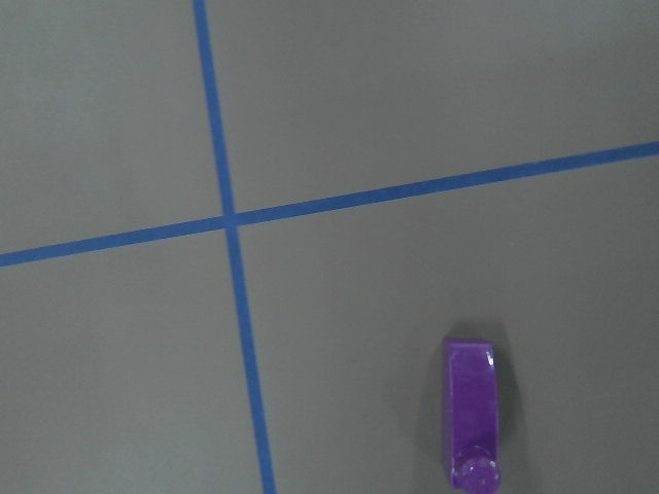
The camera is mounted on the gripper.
Pixel x=195, y=100 is at a depth of 32.6 cm.
The distance between the lens and pixel x=8, y=86 is 33.0 cm.
In the real scene, pixel x=195, y=100 and pixel x=97, y=132 are separated by 7.0 cm, point to point.
Looking through the camera, pixel x=623, y=280 is about 31.3 cm away.
